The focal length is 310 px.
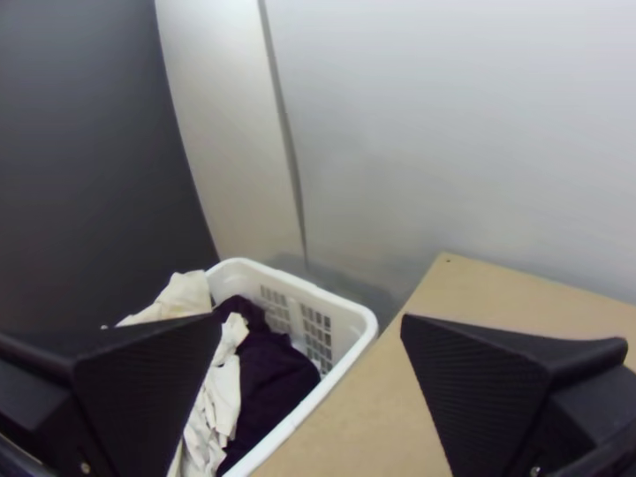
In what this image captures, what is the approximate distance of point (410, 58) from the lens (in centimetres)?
44.5

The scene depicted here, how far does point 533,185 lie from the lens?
428 millimetres

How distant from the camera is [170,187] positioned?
0.973m

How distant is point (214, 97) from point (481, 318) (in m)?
0.818

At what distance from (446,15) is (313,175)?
18.15 inches

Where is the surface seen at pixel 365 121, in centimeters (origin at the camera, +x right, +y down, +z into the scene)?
(9.3, -22.9, 56.2)

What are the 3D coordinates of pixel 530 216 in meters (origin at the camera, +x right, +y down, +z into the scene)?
(0.384, -0.041, 0.452)

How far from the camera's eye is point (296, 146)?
692mm

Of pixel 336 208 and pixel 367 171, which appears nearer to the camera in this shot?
pixel 367 171

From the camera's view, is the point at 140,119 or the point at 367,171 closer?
the point at 367,171

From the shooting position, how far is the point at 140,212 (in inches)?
35.91

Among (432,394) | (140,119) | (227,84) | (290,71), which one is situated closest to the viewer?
(432,394)

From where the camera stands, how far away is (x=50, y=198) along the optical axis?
2.149 ft

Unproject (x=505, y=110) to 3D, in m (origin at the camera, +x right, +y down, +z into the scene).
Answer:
(0.309, -0.210, 0.400)

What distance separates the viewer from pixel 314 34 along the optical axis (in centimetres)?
51.3

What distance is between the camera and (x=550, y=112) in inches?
13.84

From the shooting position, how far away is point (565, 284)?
417 mm

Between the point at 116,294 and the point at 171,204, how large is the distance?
1.293 feet

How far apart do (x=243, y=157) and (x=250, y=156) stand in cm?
3.2

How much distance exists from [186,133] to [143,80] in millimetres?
245

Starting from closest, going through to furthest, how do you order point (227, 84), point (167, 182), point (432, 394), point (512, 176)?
point (432, 394)
point (512, 176)
point (227, 84)
point (167, 182)

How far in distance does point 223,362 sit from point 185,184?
0.725 meters
